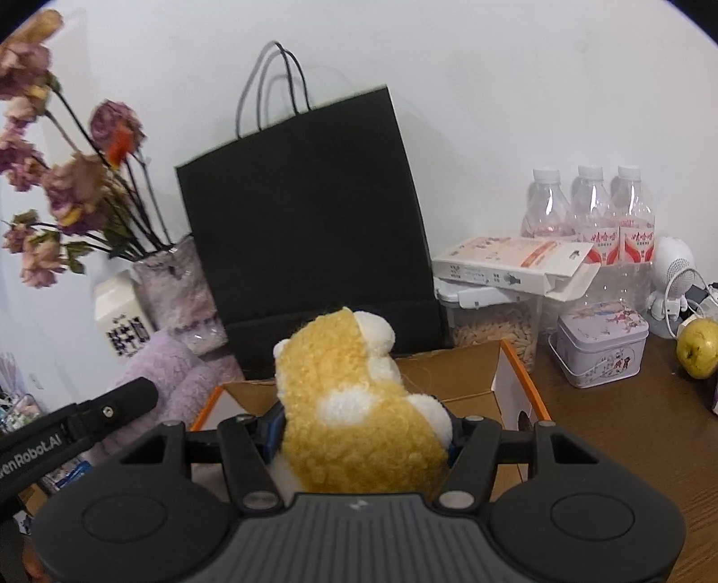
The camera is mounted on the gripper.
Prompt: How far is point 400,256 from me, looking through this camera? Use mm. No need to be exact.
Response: 303

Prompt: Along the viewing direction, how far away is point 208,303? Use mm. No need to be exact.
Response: 390

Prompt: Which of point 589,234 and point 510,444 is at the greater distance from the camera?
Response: point 589,234

